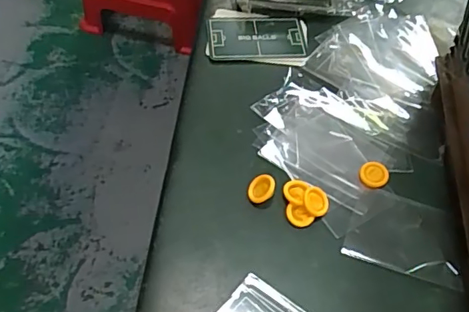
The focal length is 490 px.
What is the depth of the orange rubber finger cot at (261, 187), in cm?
33.3
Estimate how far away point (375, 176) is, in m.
0.351
